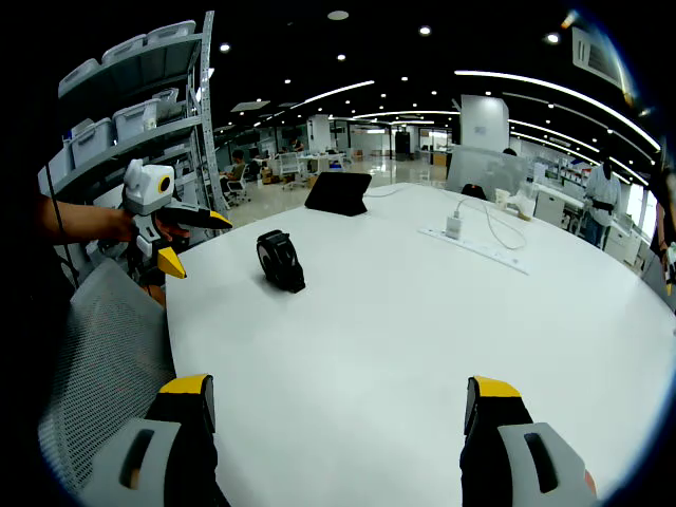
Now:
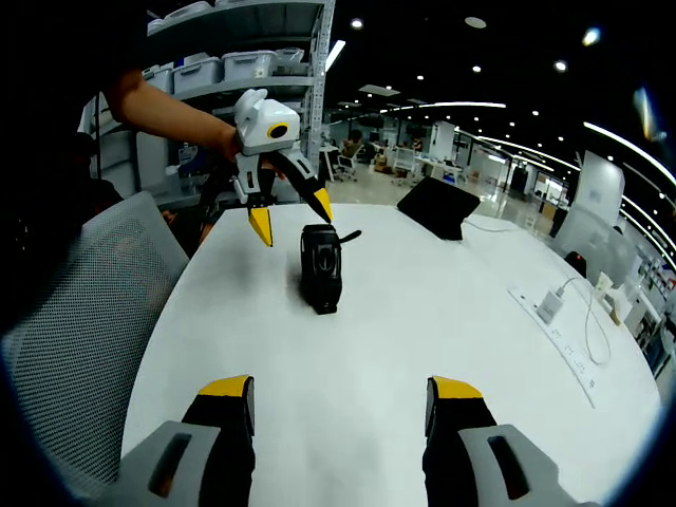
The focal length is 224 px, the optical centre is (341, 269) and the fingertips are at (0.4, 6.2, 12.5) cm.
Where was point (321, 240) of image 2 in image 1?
[277, 240]
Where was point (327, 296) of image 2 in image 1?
[296, 277]
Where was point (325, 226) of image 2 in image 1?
[274, 231]
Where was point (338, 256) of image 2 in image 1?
[292, 246]
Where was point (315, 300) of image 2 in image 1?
[288, 283]
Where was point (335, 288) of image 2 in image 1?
[298, 270]
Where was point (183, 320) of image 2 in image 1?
[193, 343]
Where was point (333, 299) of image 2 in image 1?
[301, 278]
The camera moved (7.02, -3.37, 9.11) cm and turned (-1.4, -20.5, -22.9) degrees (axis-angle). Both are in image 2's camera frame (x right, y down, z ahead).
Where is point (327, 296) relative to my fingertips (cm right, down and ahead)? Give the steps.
Match in image 1: (296, 277)
Lens distortion: small
Corrected for the turn = (296, 277) rotated by (1.4, 20.5, 22.9) degrees = (376, 269)
Parallax in x = 376 − 327 = 49 px
Pixels from centre = 376 − 341 = 35 px
Depth = (focal length × move right − pixels from centre × move ahead) ÷ parallax = (224 × 7.02 − 35 × 9.11) ÷ 49 = (1572.48 − 318.85) ÷ 49 = 1253.63 ÷ 49 = 25.6 cm
Right of the camera = (x − centre x) × depth ÷ focal length = (327 − 341) × 25.6 ÷ 224 = -1.6 cm
Down from the camera = (y − centre y) × depth ÷ focal length = (296 − 269) × 25.6 ÷ 224 = 3.1 cm
Offset = (right, down, depth) − fingertips = (-1.6, 3.1, 25.6) − (0.4, 6.2, 12.5) = (-2.0, -3.1, 13.1) cm
Would closing now pinch that exact spot? no
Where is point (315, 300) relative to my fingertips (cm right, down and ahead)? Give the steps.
Match in image 1: (288, 283)
Lens distortion: small
Corrected for the turn = (288, 283) rotated by (1.4, 20.5, 22.9) degrees = (367, 272)
Parallax in x = 367 − 315 = 52 px
Pixels from centre = 367 − 341 = 26 px
Depth = (focal length × move right − pixels from centre × move ahead) ÷ parallax = (224 × 7.02 − 26 × 9.11) ÷ 52 = (1572.48 − 236.86) ÷ 52 = 1335.62 ÷ 52 = 25.7 cm
Right of the camera = (x − centre x) × depth ÷ focal length = (315 − 341) × 25.7 ÷ 224 = -3.0 cm
Down from the camera = (y − centre y) × depth ÷ focal length = (300 − 269) × 25.7 ÷ 224 = 3.6 cm
Offset = (right, down, depth) − fingertips = (-3.0, 3.6, 25.7) − (0.4, 6.2, 12.5) = (-3.4, -2.6, 13.2) cm
Would closing now pinch that exact spot? no
